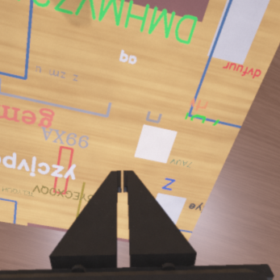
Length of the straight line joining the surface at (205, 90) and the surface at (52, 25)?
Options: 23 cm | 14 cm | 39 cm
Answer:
14 cm
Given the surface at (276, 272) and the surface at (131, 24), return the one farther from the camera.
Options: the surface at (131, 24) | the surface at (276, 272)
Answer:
the surface at (276, 272)
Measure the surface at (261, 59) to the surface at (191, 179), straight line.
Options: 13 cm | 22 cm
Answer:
13 cm
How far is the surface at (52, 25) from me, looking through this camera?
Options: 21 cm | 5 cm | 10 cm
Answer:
21 cm
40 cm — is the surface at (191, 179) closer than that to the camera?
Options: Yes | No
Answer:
Yes
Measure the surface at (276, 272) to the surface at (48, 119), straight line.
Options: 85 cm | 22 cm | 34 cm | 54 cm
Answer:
34 cm
